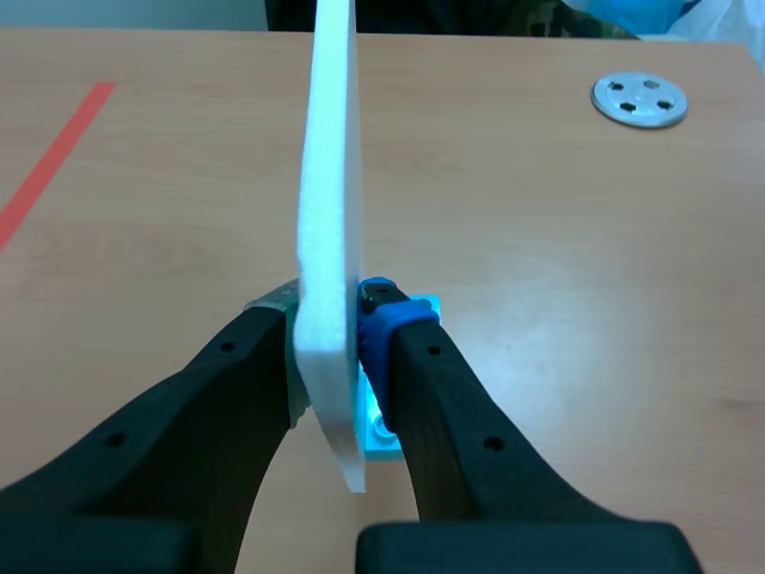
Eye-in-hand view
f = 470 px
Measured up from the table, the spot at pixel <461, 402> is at 6.9 in.
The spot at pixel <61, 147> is 0.0 in above the table.
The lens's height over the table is 9.7 in.
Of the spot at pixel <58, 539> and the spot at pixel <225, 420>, the spot at pixel <225, 420> is lower.
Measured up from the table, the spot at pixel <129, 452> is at 7.3 in.
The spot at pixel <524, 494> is 7.3 in above the table.
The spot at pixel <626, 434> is 0.0 in above the table.
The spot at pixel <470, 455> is 7.2 in above the table.
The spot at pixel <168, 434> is 7.1 in above the table.
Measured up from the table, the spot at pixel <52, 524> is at 7.7 in.
